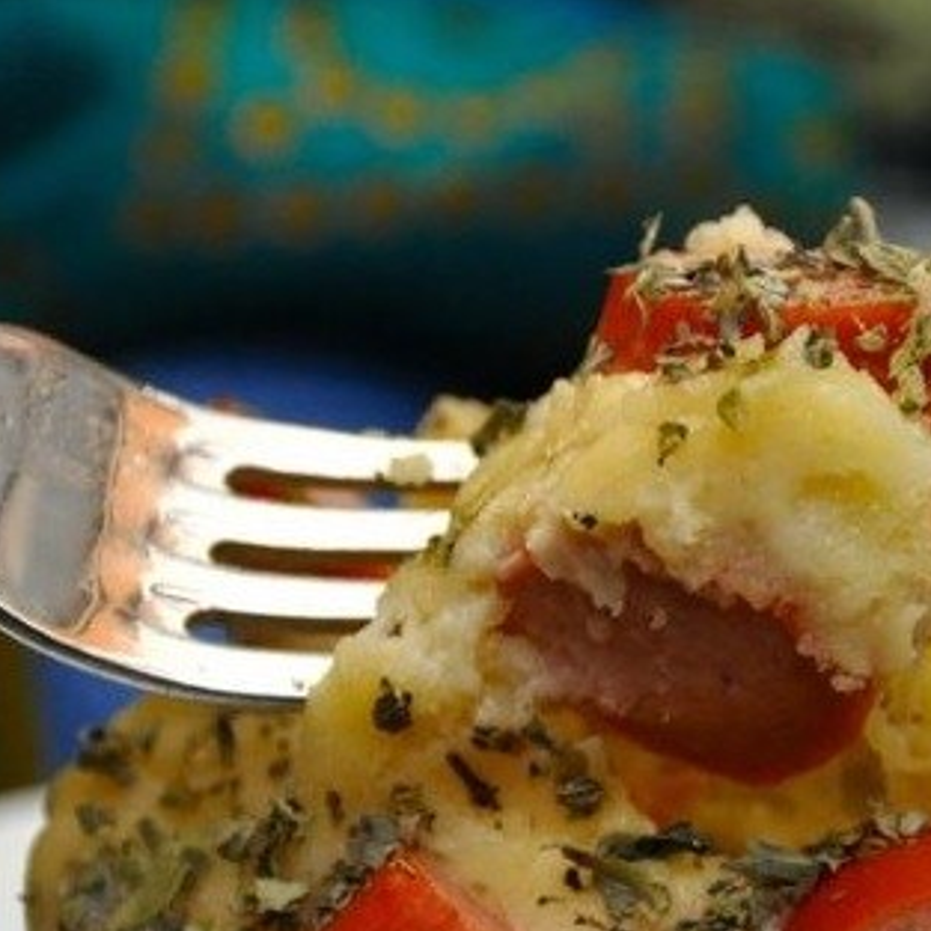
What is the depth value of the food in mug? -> approx. 28.2cm
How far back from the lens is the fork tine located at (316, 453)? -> approx. 30.7cm
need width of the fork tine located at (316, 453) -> approx. 0.3cm
